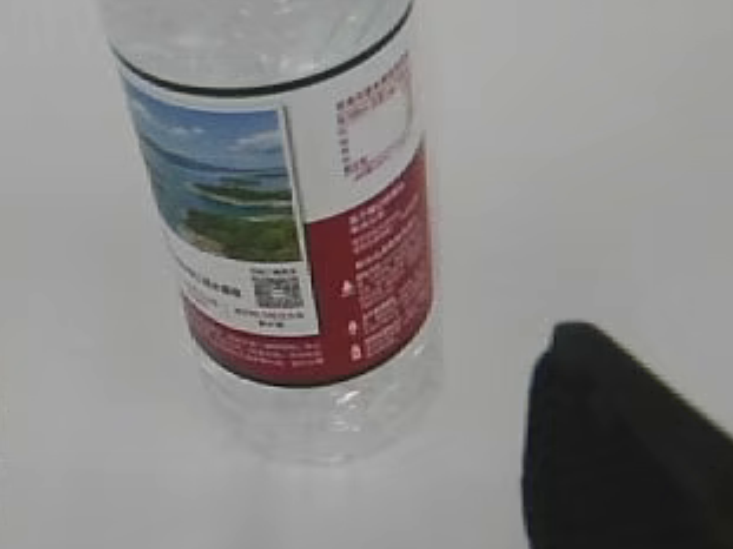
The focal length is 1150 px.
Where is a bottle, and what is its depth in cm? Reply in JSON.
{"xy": [260, 71], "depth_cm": 21.1}
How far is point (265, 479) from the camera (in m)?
0.293
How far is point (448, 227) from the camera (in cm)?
35.1
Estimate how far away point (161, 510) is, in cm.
29.0
